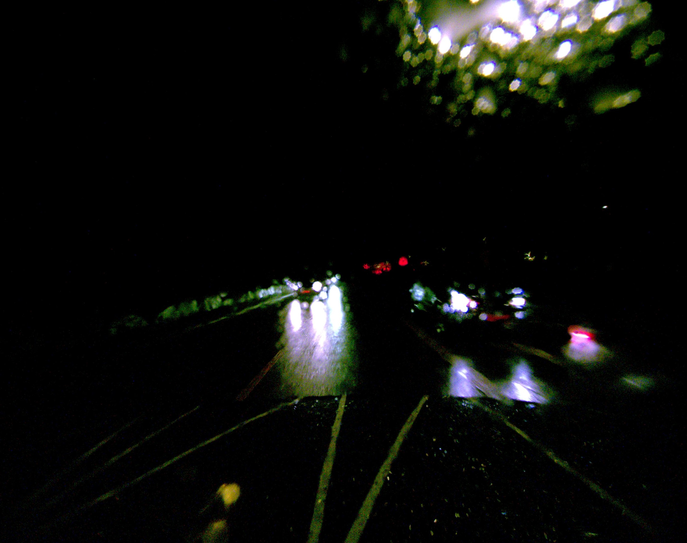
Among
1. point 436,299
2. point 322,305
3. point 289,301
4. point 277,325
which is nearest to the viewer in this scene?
point 436,299

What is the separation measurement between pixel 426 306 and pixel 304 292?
9.67 meters

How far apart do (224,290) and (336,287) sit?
1654 centimetres

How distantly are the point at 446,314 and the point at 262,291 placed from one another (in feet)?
42.0

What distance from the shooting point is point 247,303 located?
42.6 ft

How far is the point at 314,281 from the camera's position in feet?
60.7

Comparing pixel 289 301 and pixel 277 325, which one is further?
pixel 289 301

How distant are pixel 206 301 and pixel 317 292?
22.4 feet

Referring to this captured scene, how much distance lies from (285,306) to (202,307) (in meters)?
4.05

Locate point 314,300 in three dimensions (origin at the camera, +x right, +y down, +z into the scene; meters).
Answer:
(-1.90, 1.63, 15.28)

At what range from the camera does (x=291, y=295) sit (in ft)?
60.7

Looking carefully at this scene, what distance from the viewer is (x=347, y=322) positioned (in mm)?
8172

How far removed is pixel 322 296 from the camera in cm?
1600

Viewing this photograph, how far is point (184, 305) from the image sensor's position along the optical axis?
8501 mm

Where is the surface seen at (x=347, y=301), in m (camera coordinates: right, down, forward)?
(0.13, 1.58, 13.86)

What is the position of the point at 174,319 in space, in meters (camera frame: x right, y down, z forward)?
(-5.57, 1.48, 7.87)

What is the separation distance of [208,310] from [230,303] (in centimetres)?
170

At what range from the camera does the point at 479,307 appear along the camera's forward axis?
16.6 ft

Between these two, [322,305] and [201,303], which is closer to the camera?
[201,303]

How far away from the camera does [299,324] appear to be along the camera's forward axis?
8141mm

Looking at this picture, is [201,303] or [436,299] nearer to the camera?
[436,299]

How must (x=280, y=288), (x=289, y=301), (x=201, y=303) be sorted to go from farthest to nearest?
(x=280, y=288)
(x=289, y=301)
(x=201, y=303)

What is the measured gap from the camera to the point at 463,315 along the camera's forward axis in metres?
5.21
